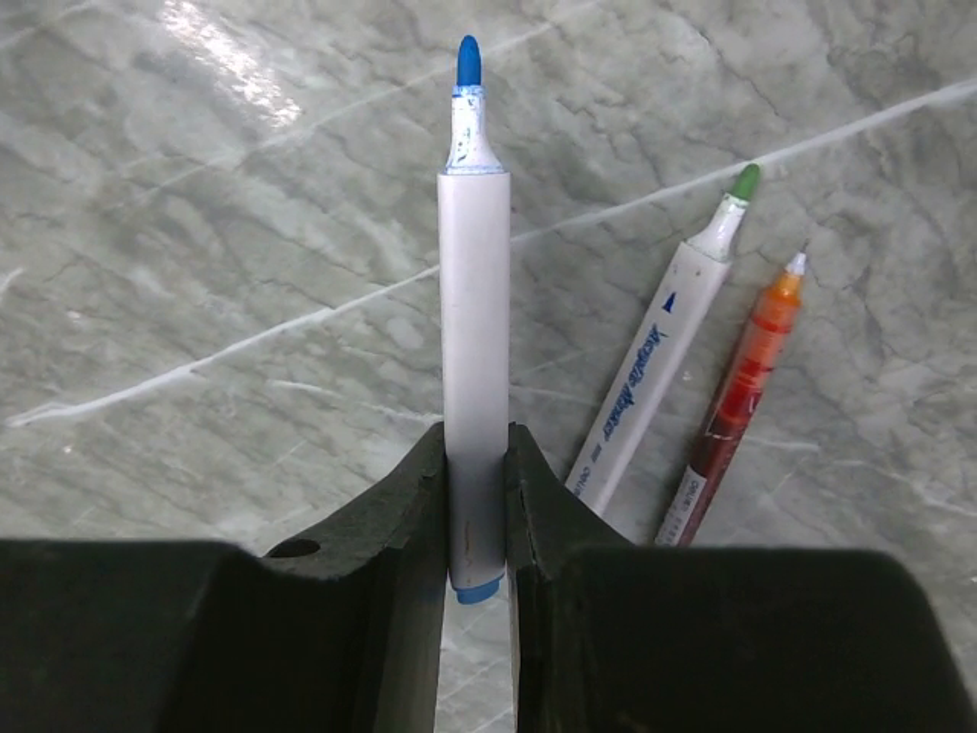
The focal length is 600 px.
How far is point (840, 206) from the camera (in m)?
0.136
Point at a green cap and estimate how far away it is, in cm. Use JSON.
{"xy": [748, 179], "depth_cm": 12.7}
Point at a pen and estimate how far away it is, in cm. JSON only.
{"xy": [738, 396], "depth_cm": 15.1}
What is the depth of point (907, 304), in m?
0.147
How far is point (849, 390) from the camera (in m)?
0.159
